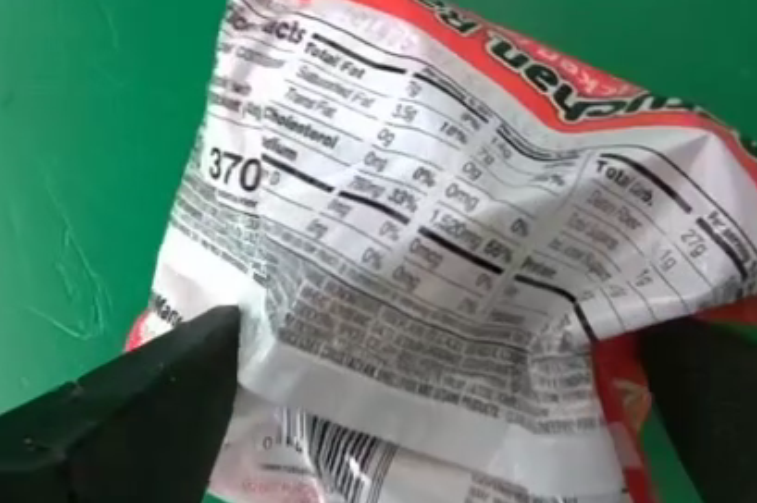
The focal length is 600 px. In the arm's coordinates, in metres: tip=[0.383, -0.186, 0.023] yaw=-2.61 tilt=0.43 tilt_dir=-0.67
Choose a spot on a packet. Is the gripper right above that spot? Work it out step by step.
Packet: at (461, 209)
Where the gripper would land: (445, 332)
Gap right in the image ≈ 0.004 m
Gap up in the image ≈ 0.020 m
Image right, in the arm's axes = (cos(yaw), sin(yaw)) = (cos(-2.61), sin(-2.61)) = (-0.862, -0.507)
Image up, in the arm's axes = (-sin(yaw), cos(yaw)) = (0.507, -0.862)
Move = gap right * image right + gap up * image up = 0.004 * (-0.862, -0.507) + 0.020 * (0.507, -0.862) = (0.007, -0.019) m
Goal = tip + move = (0.383, -0.186) + (0.007, -0.019) = (0.390, -0.205) m
Length of the move = sqrt(0.007^2 + (-0.019)^2) = 0.02025 m
Lined up (within 0.02 m)? 0.02025 >= 0.02, so no
